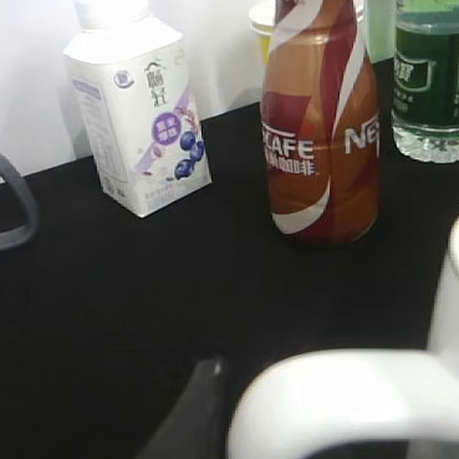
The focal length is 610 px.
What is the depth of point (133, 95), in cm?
33.3
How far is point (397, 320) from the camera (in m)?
0.258
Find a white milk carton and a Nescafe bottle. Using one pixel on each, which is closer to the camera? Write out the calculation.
White milk carton: pixel (143, 102), depth: about 33.7 cm
Nescafe bottle: pixel (319, 113), depth: about 27.6 cm
Comparison: 27.6 < 33.7
Answer: Nescafe bottle
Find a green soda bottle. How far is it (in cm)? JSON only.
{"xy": [449, 65], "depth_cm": 34.1}
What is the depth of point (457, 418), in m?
0.073
